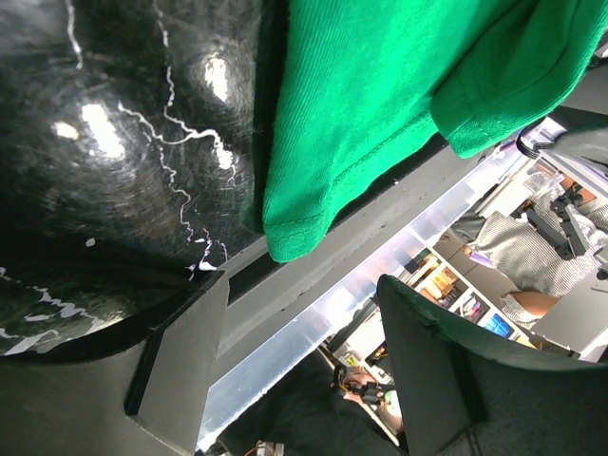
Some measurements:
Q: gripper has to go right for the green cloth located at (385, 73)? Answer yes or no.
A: Yes
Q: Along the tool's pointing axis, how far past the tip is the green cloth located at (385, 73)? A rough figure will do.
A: 0.02m
